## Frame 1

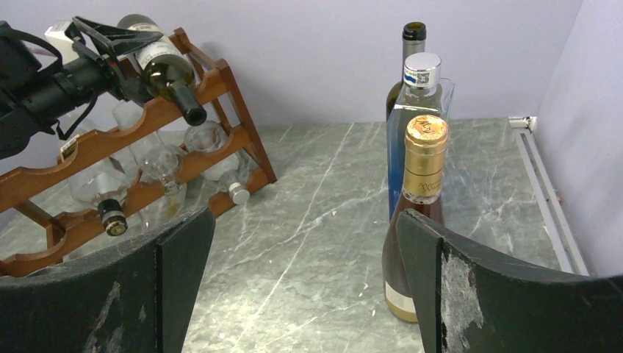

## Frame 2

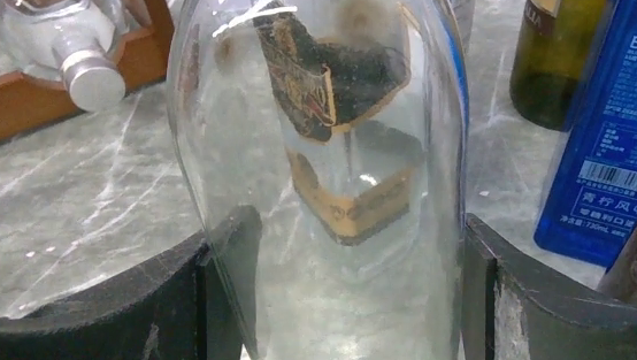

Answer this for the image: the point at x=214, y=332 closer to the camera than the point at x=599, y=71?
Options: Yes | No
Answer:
Yes
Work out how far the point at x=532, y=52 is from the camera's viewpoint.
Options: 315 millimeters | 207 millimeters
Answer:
315 millimeters
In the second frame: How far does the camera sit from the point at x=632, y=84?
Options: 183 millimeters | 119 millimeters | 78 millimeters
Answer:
183 millimeters
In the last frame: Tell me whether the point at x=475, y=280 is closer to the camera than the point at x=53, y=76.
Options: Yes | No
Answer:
Yes
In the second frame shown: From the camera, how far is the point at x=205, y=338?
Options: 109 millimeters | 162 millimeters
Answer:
109 millimeters
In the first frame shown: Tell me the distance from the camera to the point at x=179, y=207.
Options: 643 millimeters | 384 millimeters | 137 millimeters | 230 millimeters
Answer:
643 millimeters
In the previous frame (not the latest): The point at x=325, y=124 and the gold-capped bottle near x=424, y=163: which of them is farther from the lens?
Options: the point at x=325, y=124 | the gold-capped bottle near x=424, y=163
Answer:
the point at x=325, y=124
